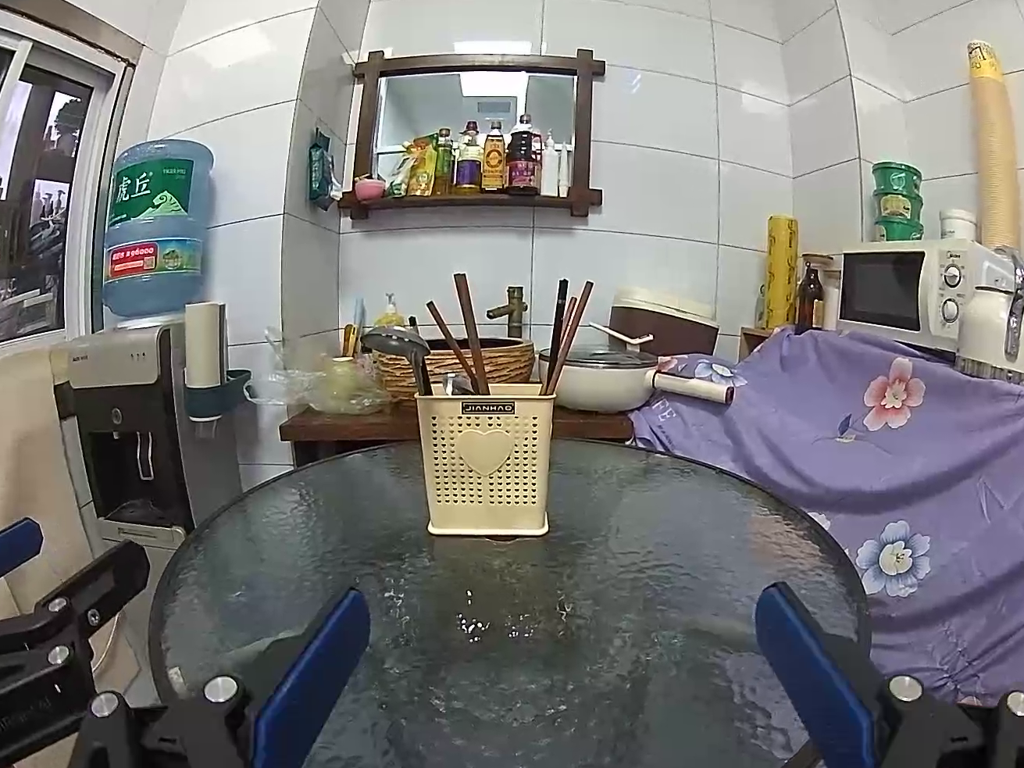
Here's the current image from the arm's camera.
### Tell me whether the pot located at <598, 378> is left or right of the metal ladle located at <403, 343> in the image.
Right

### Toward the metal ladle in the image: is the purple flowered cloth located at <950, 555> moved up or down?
Up

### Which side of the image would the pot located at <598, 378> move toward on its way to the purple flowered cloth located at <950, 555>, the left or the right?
Right

